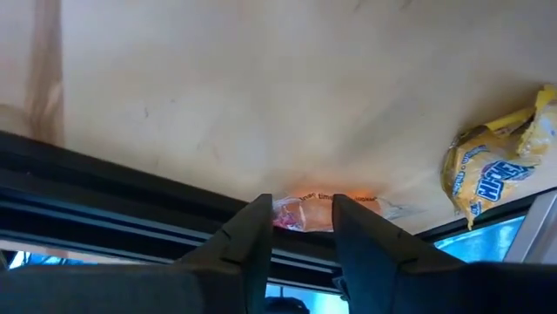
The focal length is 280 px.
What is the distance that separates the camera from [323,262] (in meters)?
0.150

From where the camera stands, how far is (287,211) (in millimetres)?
121

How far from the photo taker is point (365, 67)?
0.075m

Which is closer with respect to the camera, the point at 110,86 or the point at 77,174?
the point at 110,86

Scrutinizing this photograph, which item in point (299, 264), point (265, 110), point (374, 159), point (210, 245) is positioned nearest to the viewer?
point (210, 245)

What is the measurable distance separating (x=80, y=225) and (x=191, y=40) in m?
0.102

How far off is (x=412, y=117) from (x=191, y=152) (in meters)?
0.080

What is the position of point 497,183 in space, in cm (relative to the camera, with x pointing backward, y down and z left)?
(-9.9, 0.9, -7.7)

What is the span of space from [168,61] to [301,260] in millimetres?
115

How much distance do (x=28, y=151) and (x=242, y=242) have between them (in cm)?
9.5

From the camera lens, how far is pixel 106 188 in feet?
0.380

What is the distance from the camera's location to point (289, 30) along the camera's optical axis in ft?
0.220

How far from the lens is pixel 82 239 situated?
0.407 feet

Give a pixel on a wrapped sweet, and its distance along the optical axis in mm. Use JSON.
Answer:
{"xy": [305, 212], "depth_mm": 119}

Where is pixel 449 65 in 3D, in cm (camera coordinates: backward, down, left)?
(-7.4, -2.5, -4.5)

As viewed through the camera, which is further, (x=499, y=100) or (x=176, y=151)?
(x=176, y=151)

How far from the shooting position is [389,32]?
67 millimetres

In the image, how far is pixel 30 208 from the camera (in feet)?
0.353
